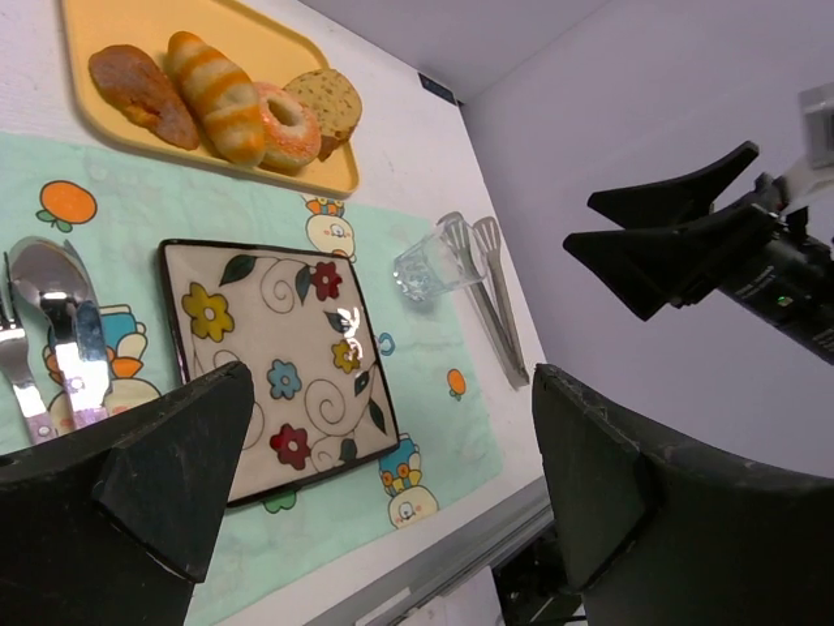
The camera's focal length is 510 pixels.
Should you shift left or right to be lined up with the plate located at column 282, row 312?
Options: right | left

left

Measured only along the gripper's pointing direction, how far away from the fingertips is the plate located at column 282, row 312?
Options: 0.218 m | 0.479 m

0.218 m

